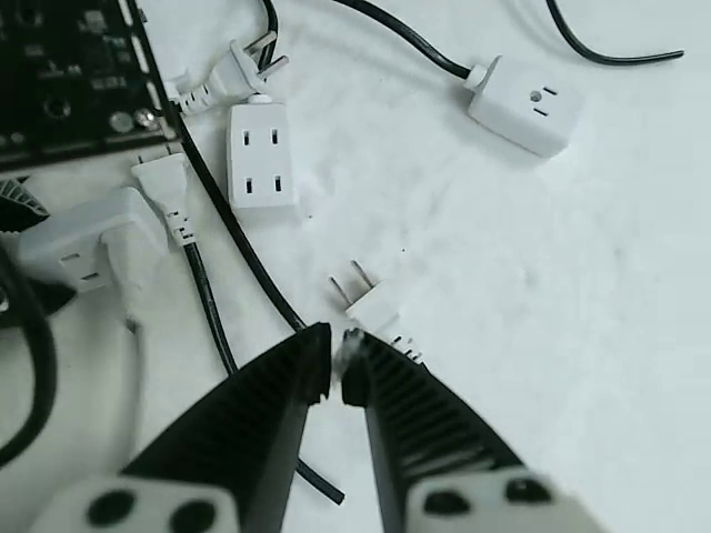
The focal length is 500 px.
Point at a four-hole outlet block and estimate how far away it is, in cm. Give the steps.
Location: (261, 154)
Edges: (226, 157), (290, 153)
Size in the image = √((290 − 226)² + (157 − 153)²) = 64 px
Actual size ≈ 2.7 cm
Distance from the camera = focal length × actual size ÷ size in the image = 500 × 2.7 ÷ 64 = 21.1 cm
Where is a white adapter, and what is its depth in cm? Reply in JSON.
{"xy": [82, 239], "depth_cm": 17.6}
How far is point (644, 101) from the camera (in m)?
0.258
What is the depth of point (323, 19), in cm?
24.7
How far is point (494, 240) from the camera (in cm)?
23.6
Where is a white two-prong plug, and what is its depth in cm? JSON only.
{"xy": [373, 302], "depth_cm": 21.7}
